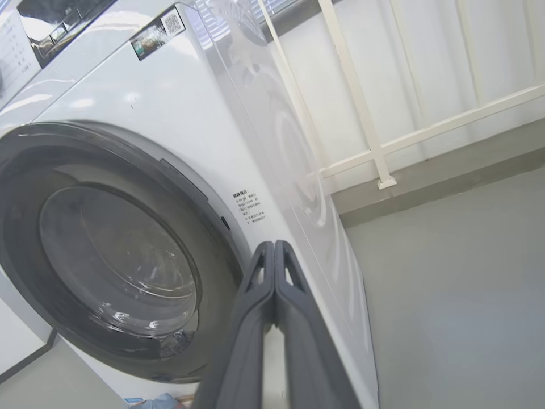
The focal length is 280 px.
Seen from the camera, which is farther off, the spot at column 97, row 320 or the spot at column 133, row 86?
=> the spot at column 97, row 320
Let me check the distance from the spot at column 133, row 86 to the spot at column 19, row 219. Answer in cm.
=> 33.3 centimeters
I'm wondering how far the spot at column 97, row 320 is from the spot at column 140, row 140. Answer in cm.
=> 39.3 centimeters
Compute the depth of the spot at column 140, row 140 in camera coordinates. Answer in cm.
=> 34.4 centimeters
